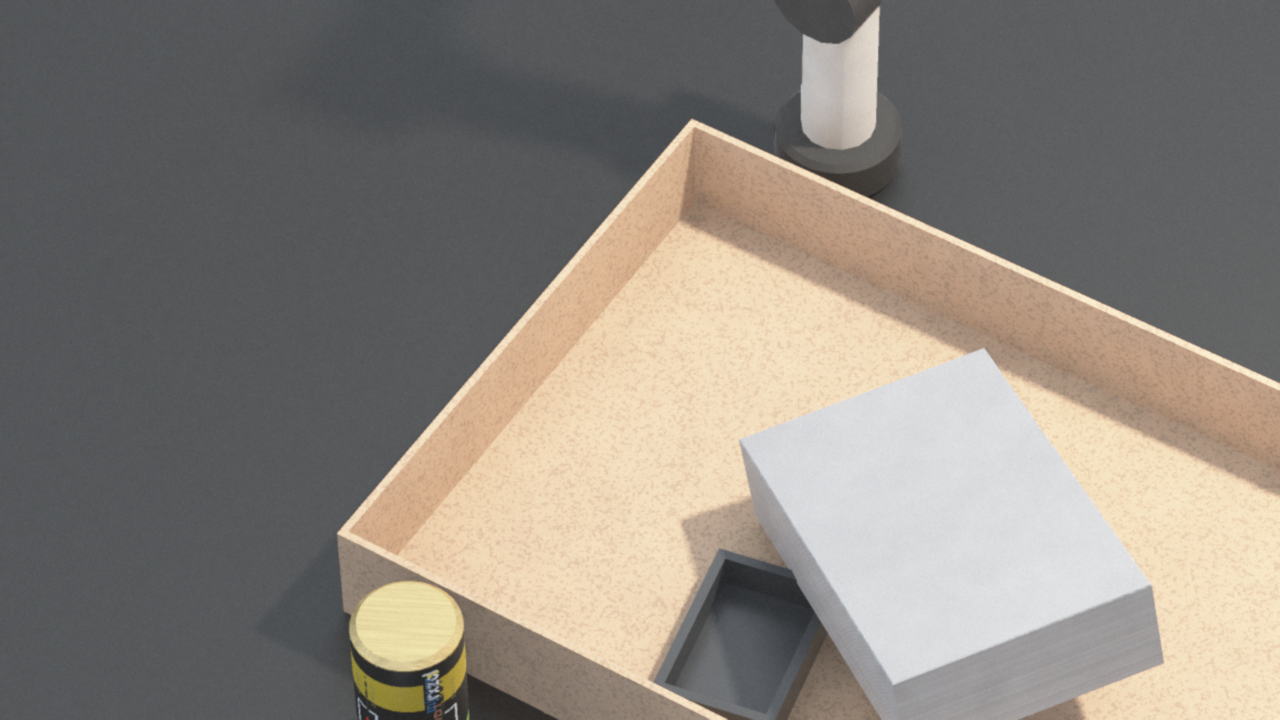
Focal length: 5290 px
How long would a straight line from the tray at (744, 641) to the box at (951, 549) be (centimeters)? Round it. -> 16 centimeters.
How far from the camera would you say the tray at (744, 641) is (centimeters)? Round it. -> 319 centimeters.
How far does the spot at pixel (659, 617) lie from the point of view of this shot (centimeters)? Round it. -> 321 centimeters.
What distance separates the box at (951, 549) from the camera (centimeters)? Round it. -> 310 centimeters.
